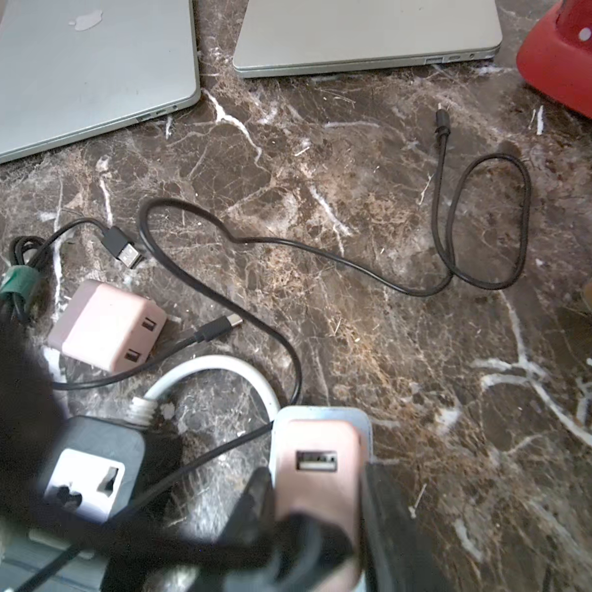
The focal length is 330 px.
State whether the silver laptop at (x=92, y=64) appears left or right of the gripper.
The answer is left.

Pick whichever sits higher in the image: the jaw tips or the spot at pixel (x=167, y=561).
The jaw tips are higher in the image.

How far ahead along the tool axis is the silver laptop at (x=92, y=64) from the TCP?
29.5cm.

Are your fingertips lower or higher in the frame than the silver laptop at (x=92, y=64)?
In the frame, the fingertips appear lower than the silver laptop at (x=92, y=64).

